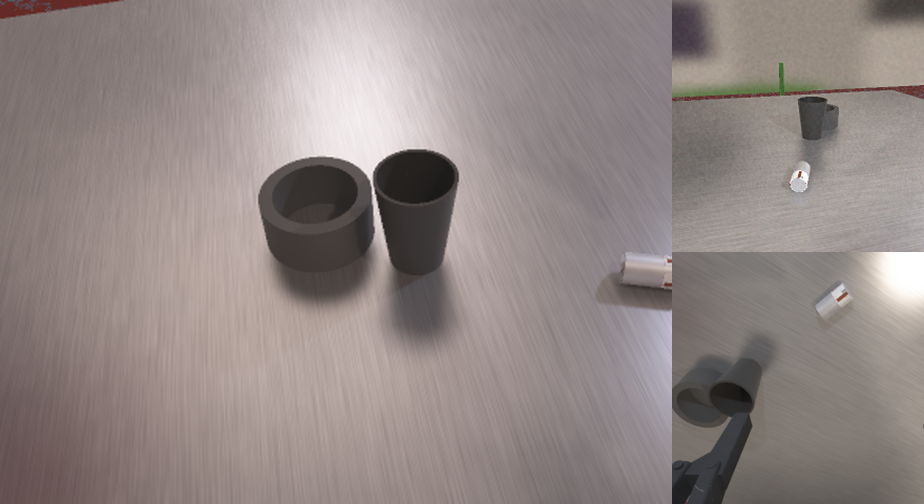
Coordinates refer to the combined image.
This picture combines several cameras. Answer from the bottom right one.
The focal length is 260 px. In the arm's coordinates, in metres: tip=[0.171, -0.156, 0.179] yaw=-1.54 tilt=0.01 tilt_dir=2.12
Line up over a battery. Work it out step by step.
Battery: pixel (834, 301)
Where the gripper would land: (838, 302)
Gap right in the picture ≈ -0.006 m
Gap up in the picture ≈ 0.001 m
Picture right, in the arm's axes = (cos(yaw), sin(yaw)) = (cos(-1.54), sin(-1.54)) = (0.031, -1.000)
Picture up, in the arm's axes = (-sin(yaw), cos(yaw)) = (1.000, 0.031)
Move = gap right · picture right + gap up · picture up = -0.006 · (0.031, -1.000) + 0.001 · (1.000, 0.031) = (0.001, 0.006) m
Goal = tip + move = (0.171, -0.156) + (0.001, 0.006) = (0.172, -0.150) m
Length of the move = √(0.001² + 0.006²) = 0.006 m
Lined up before moving (within 0.02 m)? 0.006 < 0.02, so yes
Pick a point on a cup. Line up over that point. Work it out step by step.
Cup: pixel (733, 394)
Where the gripper would land: (838, 302)
Gap right in the picture ≈ -0.175 m
Gap up in the picture ≈ -0.143 m
Picture right, in the arm's axes = (cos(yaw), sin(yaw)) = (cos(-1.54), sin(-1.54)) = (0.031, -1.000)
Picture up, in the arm's axes = (-sin(yaw), cos(yaw)) = (1.000, 0.031)
Move = gap right · picture right + gap up · picture up = -0.175 · (0.031, -1.000) + (-0.143) · (1.000, 0.031) = (-0.148, 0.171) m
Goal = tip + move = (0.171, -0.156) + (-0.148, 0.171) = (0.023, 0.015) m
Length of the move = √((-0.148)² + 0.171²) = 0.226 m
Lined up before moving (within 0.02 m)? 0.226 ≥ 0.02, so no
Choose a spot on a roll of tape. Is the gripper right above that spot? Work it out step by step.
Roll of tape: pixel (692, 404)
Where the gripper would land: (838, 302)
Gap right in the picture ≈ -0.274 m
Gap up in the picture ≈ -0.187 m
Picture right, in the arm's axes = (cos(yaw), sin(yaw)) = (cos(-1.54), sin(-1.54)) = (0.031, -1.000)
Picture up, in the arm's axes = (-sin(yaw), cos(yaw)) = (1.000, 0.031)
Move = gap right · picture right + gap up · picture up = -0.274 · (0.031, -1.000) + (-0.187) · (1.000, 0.031) = (-0.195, 0.268) m
Goal = tip + move = (0.171, -0.156) + (-0.195, 0.268) = (-0.024, 0.112) m
Length of the move = √((-0.195)² + 0.268²) = 0.331 m
Lined up (within 0.02 m)? 0.331 ≥ 0.02, so no
